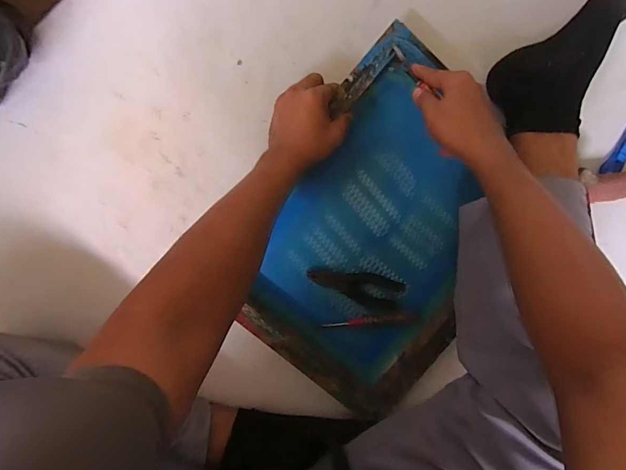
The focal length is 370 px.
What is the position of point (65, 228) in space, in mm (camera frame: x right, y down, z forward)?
(-341, -9, 557)

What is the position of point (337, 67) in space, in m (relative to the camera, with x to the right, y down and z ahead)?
(0.037, -0.239, 0.525)

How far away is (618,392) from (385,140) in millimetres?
400

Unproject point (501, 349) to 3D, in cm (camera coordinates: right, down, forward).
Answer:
(22.9, 13.8, 41.9)

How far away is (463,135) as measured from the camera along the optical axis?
379 mm

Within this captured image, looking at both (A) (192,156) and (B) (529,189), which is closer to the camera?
(B) (529,189)

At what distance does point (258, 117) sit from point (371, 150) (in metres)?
0.17

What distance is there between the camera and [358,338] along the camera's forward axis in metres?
0.56

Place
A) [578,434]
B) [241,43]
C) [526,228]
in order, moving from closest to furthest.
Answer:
[578,434], [526,228], [241,43]

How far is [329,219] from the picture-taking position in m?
0.55

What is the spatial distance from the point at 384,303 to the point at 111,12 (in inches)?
21.62

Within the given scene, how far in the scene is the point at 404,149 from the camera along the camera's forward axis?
533mm

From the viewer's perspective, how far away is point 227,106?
534 millimetres

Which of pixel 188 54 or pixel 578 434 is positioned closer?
pixel 578 434

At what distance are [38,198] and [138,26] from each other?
26.9 centimetres

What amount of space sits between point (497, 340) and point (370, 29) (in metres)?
0.45

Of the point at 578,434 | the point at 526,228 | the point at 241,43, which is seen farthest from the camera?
the point at 241,43

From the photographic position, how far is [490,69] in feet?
1.66

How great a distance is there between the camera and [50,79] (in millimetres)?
534

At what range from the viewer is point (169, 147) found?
1.762ft

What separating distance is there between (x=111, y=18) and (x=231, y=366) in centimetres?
50.1

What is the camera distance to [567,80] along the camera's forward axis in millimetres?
455

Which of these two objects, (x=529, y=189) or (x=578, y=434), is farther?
(x=529, y=189)
